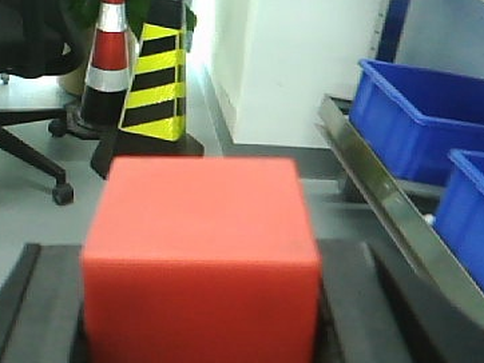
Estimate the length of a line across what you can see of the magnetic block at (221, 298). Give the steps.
True span ~ 3.0 cm
Endpoints: (85, 296), (316, 300)
Span in pixels = sqrt((316 - 85)**2 + (300 - 296)**2) = 231 px
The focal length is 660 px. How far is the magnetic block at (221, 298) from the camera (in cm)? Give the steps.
Distance = focal length * true span / span in pixels = 660 * 3.0 / 231 = 8.6 cm
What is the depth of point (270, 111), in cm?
197.7
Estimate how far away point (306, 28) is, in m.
1.87
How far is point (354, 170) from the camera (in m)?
1.58
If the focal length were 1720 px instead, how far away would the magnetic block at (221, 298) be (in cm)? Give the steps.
Distance = focal length * true span / span in pixels = 1720 * 3.0 / 231 = 22.3 cm
